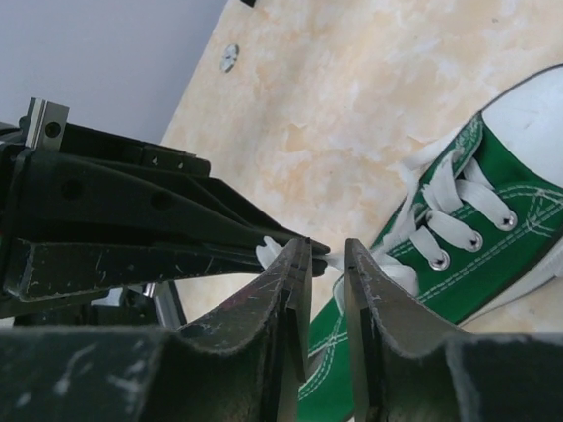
**Question:** Were the green sneaker moved across to the gripper's other side, would it appear left of the gripper in the image?
**Answer:** yes

**Question:** Suppose the picture is shown in a mirror. Does the white toe cap near (552,116) then appear on the left?
**Answer:** yes

**Question:** If the robot's leftward approach in the camera view was meant to end in line with the green sneaker, which error did it make, overshot or stopped short?
**Answer:** overshot

**Question:** If the goal is to get the white toe cap near (552,116) farther from the photo's vertical midline, should I tap its left or right side?
**Answer:** left

